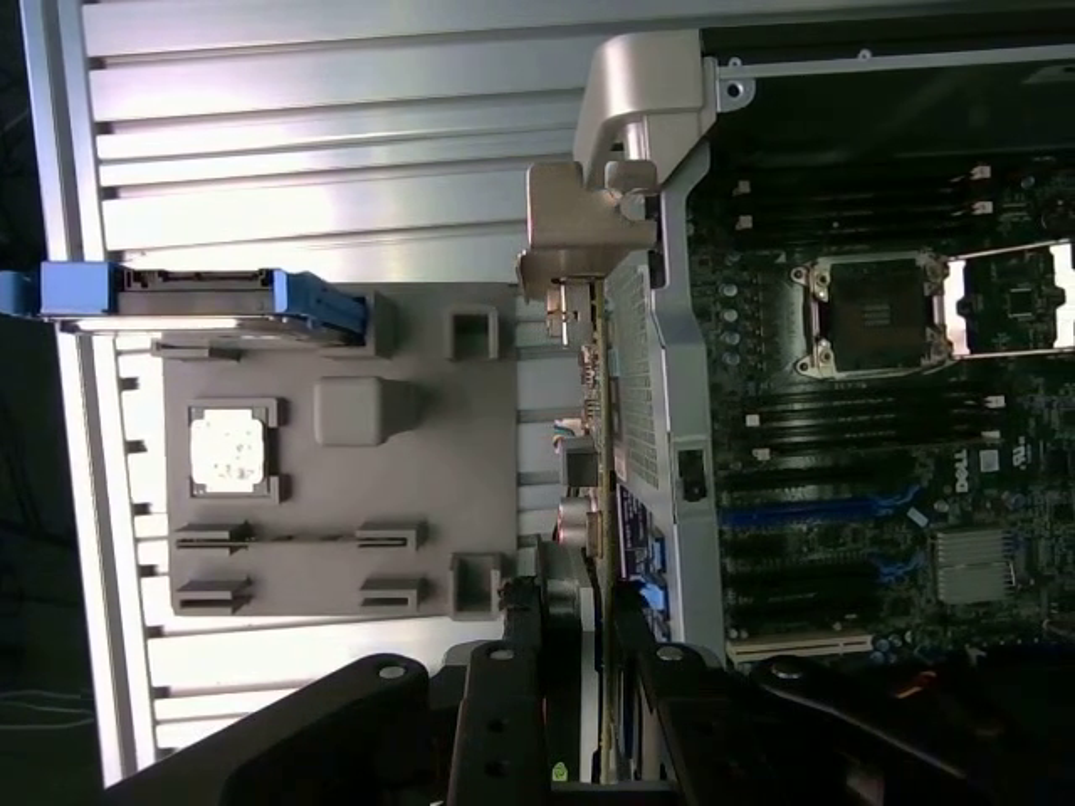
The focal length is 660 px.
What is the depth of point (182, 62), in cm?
40.9
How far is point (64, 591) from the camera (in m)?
1.242
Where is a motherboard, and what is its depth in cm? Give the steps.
Pixel: (886, 306)
Endpoints: (881, 163), (881, 662)
Span in pixels = 662 - 163 = 499 px
Real span ~ 30.4 cm
Depth = focal length * real span / span in pixels = 660 * 30.4 / 499 = 40.2 cm
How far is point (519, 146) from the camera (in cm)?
41.2
